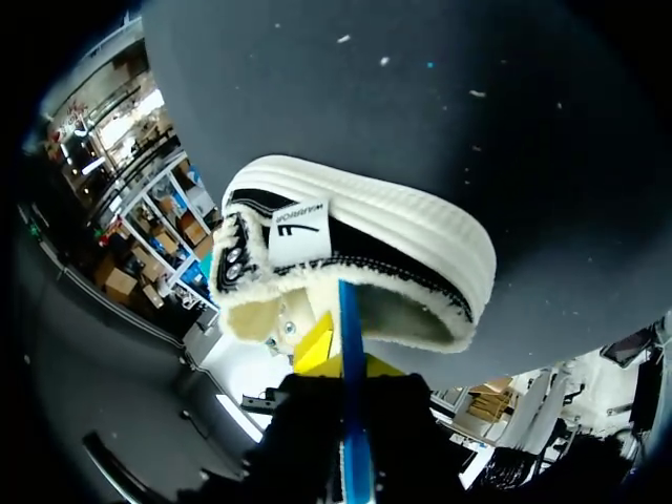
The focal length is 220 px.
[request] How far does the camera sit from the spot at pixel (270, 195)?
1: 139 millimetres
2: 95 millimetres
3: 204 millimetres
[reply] 1
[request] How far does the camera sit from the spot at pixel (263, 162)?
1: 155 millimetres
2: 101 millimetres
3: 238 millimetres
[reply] 1
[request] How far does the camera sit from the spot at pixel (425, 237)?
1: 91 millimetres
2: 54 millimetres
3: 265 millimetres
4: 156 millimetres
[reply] 1
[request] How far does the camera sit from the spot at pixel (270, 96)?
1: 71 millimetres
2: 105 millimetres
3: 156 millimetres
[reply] 2
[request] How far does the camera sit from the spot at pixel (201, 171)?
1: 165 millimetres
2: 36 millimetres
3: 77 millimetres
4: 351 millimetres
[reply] 4
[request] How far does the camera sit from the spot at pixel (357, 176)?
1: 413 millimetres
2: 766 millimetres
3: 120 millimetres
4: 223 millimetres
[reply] 3
